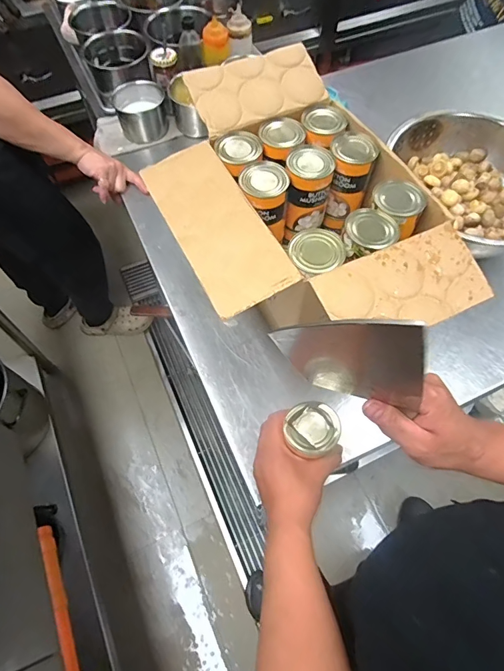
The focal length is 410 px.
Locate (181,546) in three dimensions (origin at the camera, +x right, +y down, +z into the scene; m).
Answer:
(-0.223, 0.670, 1.313)

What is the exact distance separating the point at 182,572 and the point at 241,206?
1172 mm

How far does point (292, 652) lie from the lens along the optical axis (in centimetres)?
36.2

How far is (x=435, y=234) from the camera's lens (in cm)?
53.6

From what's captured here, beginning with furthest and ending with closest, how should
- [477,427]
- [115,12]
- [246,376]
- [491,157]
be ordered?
[115,12]
[491,157]
[246,376]
[477,427]

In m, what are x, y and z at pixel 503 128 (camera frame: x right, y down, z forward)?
(0.489, -0.405, 0.806)

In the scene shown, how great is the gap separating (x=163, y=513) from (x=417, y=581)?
3.667 feet

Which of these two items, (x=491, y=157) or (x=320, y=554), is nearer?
(x=491, y=157)

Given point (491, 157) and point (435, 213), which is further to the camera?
point (491, 157)

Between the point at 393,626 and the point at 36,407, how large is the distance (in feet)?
4.06

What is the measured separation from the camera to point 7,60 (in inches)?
58.73

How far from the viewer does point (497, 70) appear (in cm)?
110.3

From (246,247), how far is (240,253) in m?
0.01

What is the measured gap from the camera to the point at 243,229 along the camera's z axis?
54.5cm

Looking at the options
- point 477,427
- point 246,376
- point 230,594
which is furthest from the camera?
point 230,594

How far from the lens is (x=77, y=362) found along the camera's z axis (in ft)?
5.32

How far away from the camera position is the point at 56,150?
2.742 ft

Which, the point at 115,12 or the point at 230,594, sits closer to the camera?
the point at 115,12

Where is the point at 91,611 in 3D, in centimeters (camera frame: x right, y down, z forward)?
(-42.6, 73.1, 109.3)

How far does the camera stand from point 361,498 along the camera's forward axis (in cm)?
138.8

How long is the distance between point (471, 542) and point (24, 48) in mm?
1924

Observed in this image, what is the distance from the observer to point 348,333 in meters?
0.50

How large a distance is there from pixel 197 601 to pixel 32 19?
75.38 inches
